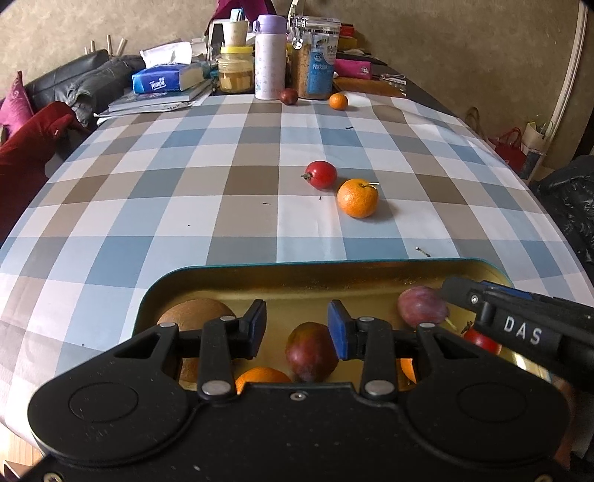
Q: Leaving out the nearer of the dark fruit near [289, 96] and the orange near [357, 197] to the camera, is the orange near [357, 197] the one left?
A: no
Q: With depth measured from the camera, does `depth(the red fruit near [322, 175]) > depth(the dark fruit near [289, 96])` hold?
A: no
